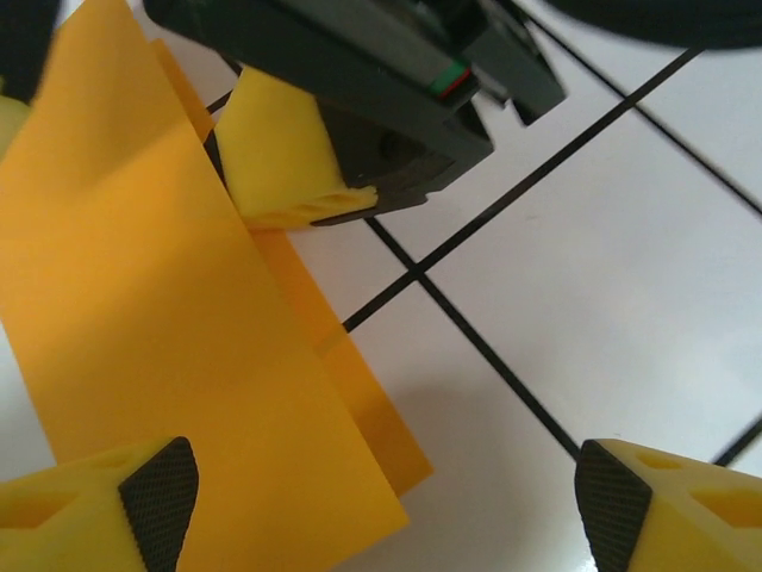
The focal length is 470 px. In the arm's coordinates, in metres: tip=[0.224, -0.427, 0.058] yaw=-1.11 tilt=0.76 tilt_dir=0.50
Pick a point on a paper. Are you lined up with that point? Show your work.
Paper: pixel (149, 322)
Going straight down, the gripper lands at: (390, 452)
Error right in the image ≈ -0.073 m
Error up in the image ≈ 0.037 m
Image right, in the arm's axes = (cos(yaw), sin(yaw)) = (cos(-1.11), sin(-1.11)) = (0.445, -0.896)
Image up, in the arm's axes = (-sin(yaw), cos(yaw)) = (0.896, 0.445)
Move = error right × image right + error up × image up = -0.073 × (0.445, -0.896) + 0.037 × (0.896, 0.445) = (0.001, 0.082) m
New position = tip + move = (0.224, -0.427) + (0.001, 0.082) = (0.225, -0.345) m
Distance to move = √(0.001² + 0.082²) = 0.082 m
Lined up (within 0.02 m)? 0.082 ≥ 0.02, so no
